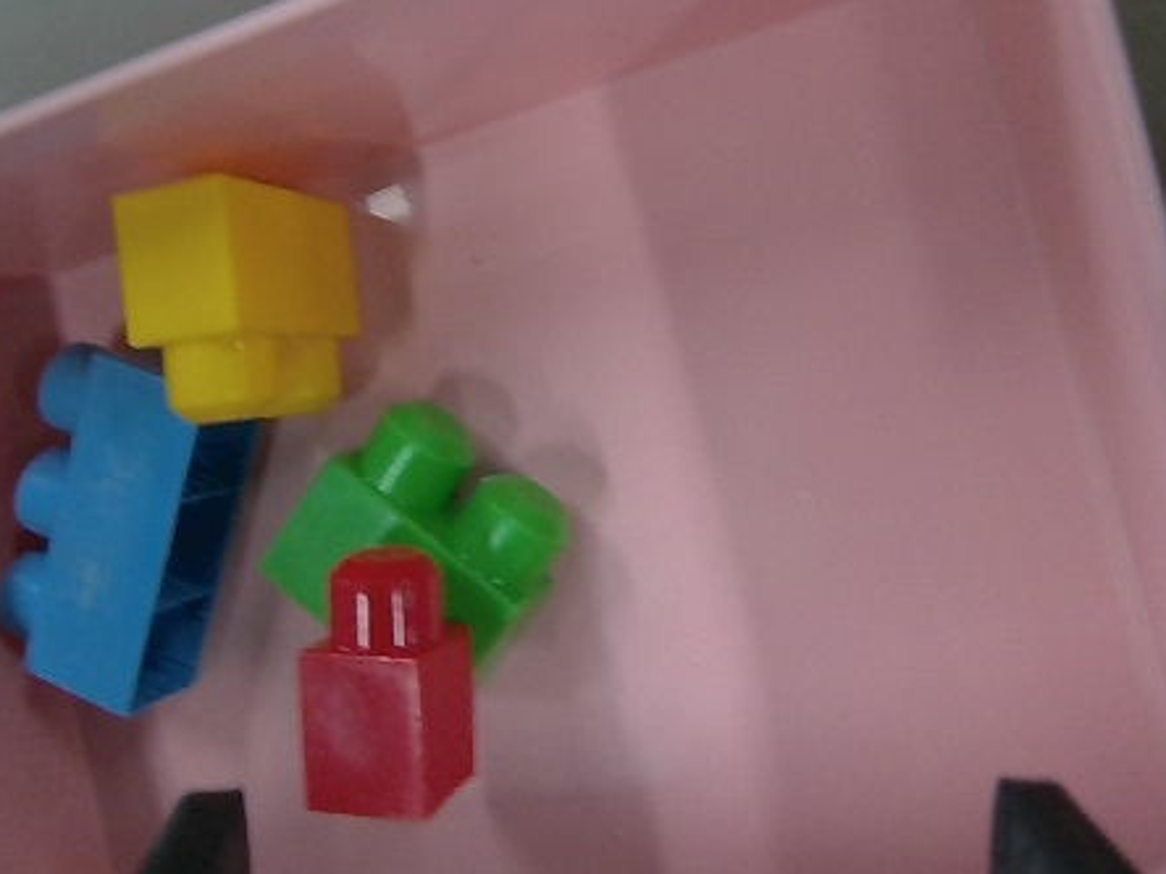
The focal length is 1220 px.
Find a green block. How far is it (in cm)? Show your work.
Location: (497, 541)
Endpoints: (323, 468), (519, 623)
Span in pixels = √((519 - 323)² + (623 - 468)²) = 250 px
Physical span ≈ 6.4 cm
Depth = focal length · physical span / span in pixels = 1220 · 6.4 / 250 = 31.2 cm
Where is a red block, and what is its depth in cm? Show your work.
Location: (387, 686)
Endpoints: (382, 549), (390, 817)
Span in pixels = √((390 - 382)² + (817 - 549)²) = 268 px
Physical span ≈ 6.0 cm
Depth = focal length · physical span / span in pixels = 1220 · 6.0 / 268 = 27.3 cm
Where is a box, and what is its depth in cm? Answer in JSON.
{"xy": [776, 255], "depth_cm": 30.8}
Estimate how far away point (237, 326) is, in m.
0.29
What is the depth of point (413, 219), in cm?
33.9
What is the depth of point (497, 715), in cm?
34.0
